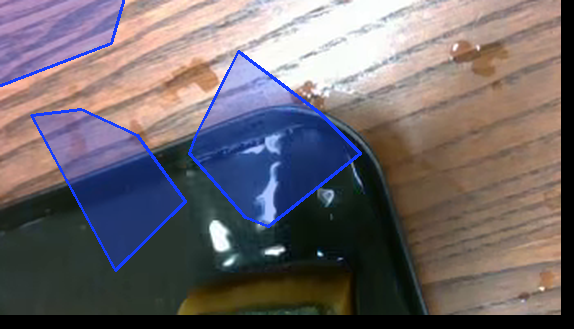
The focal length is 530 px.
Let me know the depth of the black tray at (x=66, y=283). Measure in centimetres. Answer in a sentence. The black tray at (x=66, y=283) sits about 19.8 cm away.
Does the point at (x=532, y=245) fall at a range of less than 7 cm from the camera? no
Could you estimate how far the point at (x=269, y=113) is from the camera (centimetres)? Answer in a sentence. I'd estimate 17.3 cm.
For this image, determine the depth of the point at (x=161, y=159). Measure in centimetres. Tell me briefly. Close to 18.0 cm.
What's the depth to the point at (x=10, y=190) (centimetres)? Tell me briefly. 20.2 cm.
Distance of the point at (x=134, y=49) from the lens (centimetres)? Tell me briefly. Roughly 18.4 cm.
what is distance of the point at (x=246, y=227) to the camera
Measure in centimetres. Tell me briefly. Estimated at 18.0 cm.
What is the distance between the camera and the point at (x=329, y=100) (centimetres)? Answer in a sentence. That's 17.2 cm.
